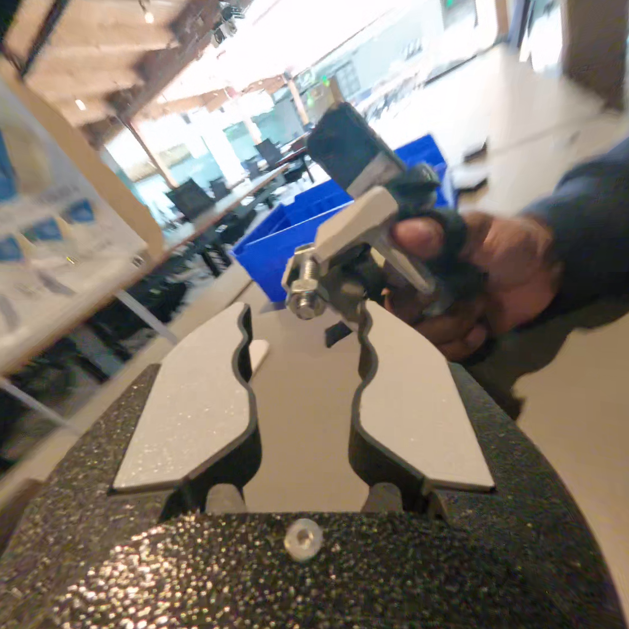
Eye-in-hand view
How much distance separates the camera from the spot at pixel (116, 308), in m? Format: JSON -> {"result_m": 1.97}
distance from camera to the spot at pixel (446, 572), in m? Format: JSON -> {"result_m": 0.04}
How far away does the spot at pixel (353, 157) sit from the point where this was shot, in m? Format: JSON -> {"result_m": 0.24}
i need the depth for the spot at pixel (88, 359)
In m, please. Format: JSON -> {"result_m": 1.67}
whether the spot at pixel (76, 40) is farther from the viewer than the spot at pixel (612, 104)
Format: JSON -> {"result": true}
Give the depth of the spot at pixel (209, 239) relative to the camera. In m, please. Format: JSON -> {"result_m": 2.22}
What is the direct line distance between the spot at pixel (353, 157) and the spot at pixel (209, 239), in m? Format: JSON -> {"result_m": 2.16}
